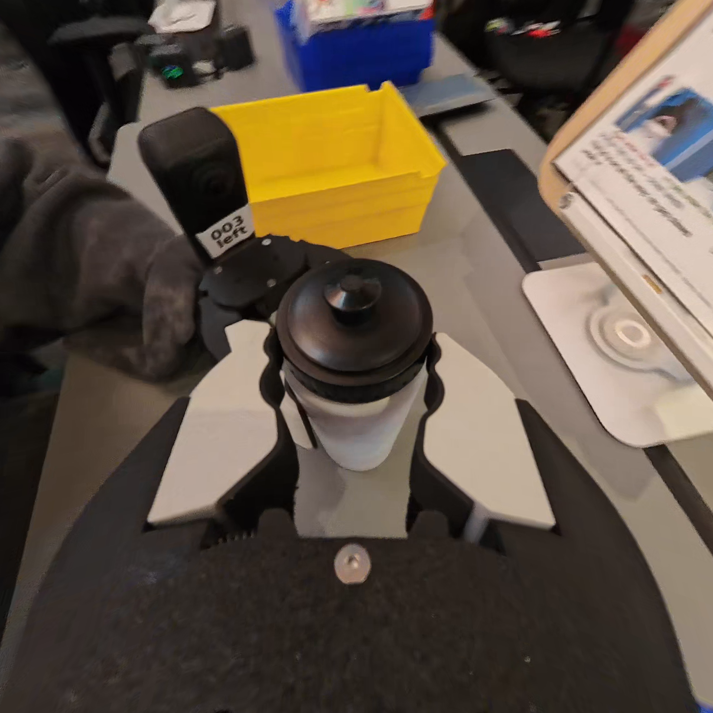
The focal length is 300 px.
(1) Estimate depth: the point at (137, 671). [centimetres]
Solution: approximately 3.8 centimetres
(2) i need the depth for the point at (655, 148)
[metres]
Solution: approximately 0.227 metres
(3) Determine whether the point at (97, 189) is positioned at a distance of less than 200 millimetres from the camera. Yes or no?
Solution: no
